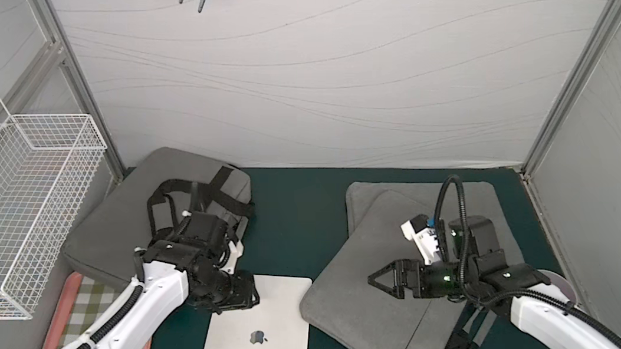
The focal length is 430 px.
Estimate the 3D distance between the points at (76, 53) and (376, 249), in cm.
82.3
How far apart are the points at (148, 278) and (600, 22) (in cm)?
103.8
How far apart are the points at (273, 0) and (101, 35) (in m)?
0.389
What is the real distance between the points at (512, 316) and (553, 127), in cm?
74.4
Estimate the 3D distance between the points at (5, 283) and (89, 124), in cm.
33.5
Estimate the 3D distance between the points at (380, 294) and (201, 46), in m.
0.681
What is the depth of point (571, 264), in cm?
109.7
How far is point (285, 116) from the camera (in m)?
1.121
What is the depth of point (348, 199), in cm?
114.6
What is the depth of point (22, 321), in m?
0.603
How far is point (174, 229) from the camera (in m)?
1.032
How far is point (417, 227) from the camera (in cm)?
76.7
